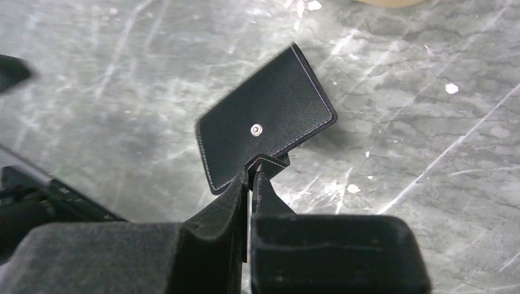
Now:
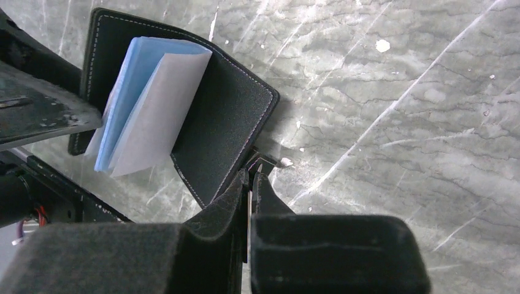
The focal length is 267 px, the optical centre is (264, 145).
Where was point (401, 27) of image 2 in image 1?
[469, 74]
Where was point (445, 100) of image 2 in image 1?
[509, 136]
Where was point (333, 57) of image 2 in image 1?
[404, 96]
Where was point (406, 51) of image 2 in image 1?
[473, 94]
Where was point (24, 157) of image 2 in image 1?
[45, 181]
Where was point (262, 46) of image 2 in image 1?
[335, 83]
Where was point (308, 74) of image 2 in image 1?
[379, 109]
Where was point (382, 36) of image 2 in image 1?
[451, 80]
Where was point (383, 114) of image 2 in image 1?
[451, 147]
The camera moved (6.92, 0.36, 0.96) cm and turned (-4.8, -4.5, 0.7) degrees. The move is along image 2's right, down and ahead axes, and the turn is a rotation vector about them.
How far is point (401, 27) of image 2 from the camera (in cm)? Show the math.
Match in image 1: (469, 74)
Lens distortion: small
Without the rotation = (469, 74) rotated by (4.8, 4.5, -0.7) degrees = (510, 41)
Shift in x = 510 - 401 = 109 px
Pixels from centre = 510 - 264 = 246 px
Depth = (focal length * move right - pixels from centre * move ahead) / shift = (267 * 6.92 - 246 * 0.96) / 109 = (1847.64 - 236.16) / 109 = 1611.48 / 109 = 14.8 cm
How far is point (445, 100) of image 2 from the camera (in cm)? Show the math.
Match in image 1: (509, 136)
Lens distortion: small
Without the rotation = (509, 136) rotated by (4.8, 4.5, -0.7) degrees = (552, 108)
Shift in x = 552 - 445 = 107 px
Pixels from centre = 552 - 264 = 288 px
Depth = (focal length * move right - pixels from centre * move ahead) / shift = (267 * 6.92 - 288 * 0.96) / 107 = (1847.64 - 276.48) / 107 = 1571.16 / 107 = 14.7 cm
